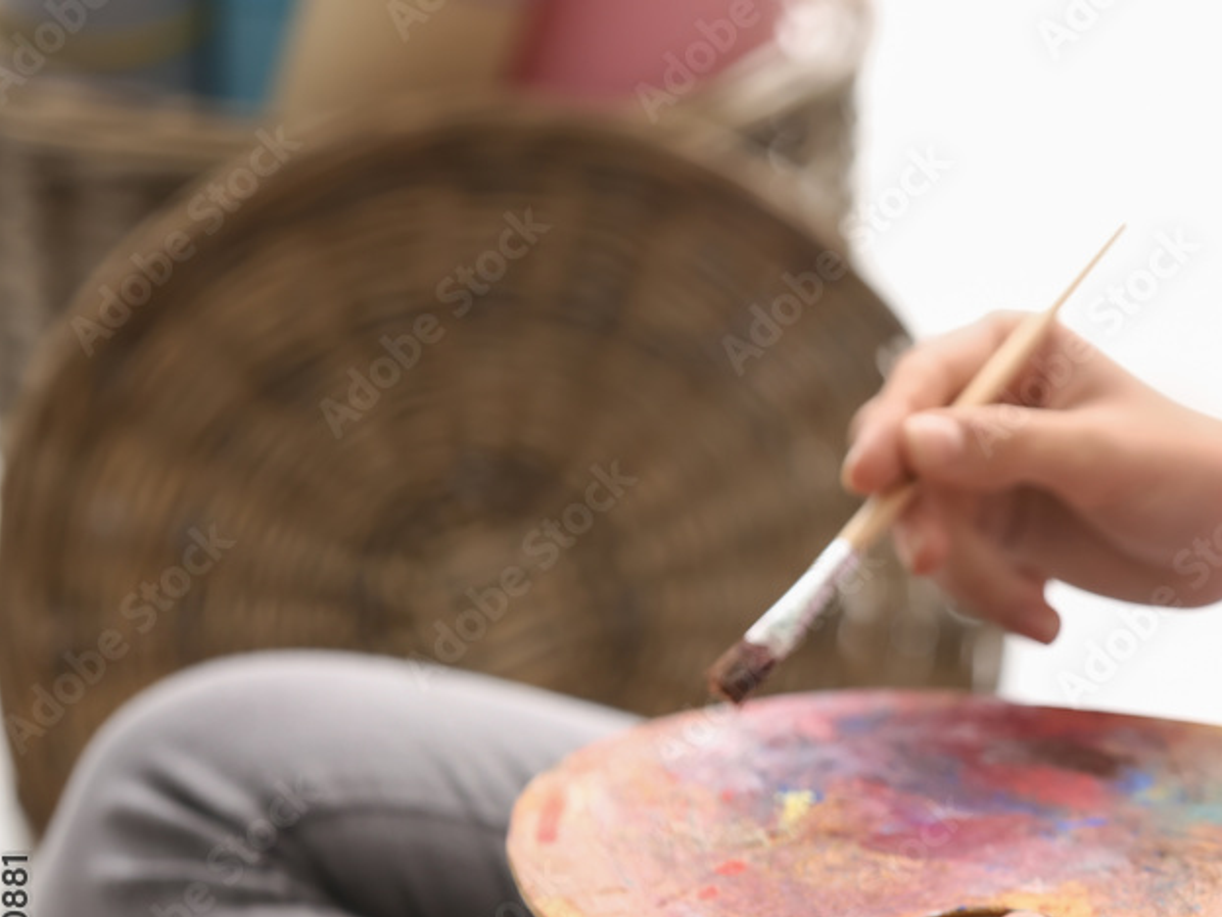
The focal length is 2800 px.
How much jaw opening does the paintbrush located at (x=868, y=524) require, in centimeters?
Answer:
1.1 cm
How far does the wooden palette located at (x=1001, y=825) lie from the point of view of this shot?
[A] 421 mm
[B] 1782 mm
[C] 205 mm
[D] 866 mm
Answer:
[D]
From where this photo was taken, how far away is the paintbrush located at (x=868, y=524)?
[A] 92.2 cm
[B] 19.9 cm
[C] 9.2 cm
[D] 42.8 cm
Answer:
[A]
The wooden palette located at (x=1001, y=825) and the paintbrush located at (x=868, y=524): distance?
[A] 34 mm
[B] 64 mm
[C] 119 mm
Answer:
[C]
